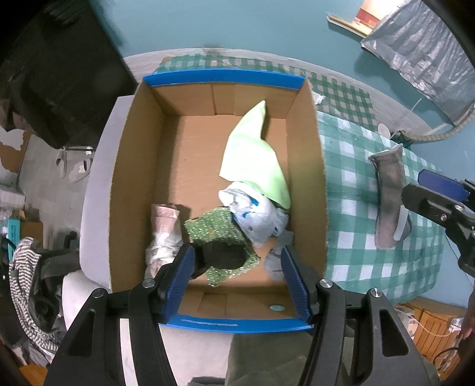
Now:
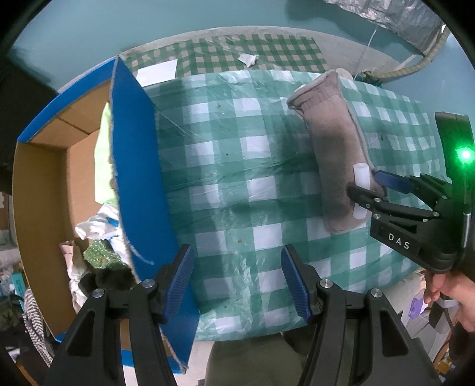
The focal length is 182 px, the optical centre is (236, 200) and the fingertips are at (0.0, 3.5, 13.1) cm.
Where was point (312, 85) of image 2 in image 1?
[391, 151]
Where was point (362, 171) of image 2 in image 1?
[404, 211]
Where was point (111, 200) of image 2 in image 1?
[250, 182]
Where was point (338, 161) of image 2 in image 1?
[394, 202]
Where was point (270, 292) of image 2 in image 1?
[337, 281]
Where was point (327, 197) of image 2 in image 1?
[381, 223]
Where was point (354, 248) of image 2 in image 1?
[386, 262]
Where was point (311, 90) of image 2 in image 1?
[390, 154]
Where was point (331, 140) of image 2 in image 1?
[392, 189]
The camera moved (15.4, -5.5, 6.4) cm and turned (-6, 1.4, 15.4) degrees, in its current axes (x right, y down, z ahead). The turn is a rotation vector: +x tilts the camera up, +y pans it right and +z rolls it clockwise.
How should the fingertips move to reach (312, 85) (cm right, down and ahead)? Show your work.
Same point in image 1: (391, 151)
Lens distortion: too large to triangulate
Depth by eye ≈ 15.5 cm
Right of the camera ≈ 8.1 cm
Down from the camera ≈ -12.4 cm
Offset = (right, down, depth) - fingertips = (8.1, -12.4, 15.5) - (0.0, 3.5, 13.1) = (8.1, -15.9, 2.4) cm
Would the fingertips close on that exact spot? no
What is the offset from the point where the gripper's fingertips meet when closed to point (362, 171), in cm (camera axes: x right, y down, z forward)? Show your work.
Same point in image 1: (404, 211)
Lens distortion: too large to triangulate
Depth by eye ≈ 16.7 cm
Right of the camera ≈ 14.0 cm
Down from the camera ≈ -3.2 cm
Offset = (right, down, depth) - fingertips = (14.0, -3.2, 16.7) - (0.0, 3.5, 13.1) = (14.0, -6.7, 3.6) cm
Would the fingertips close on that exact spot? no
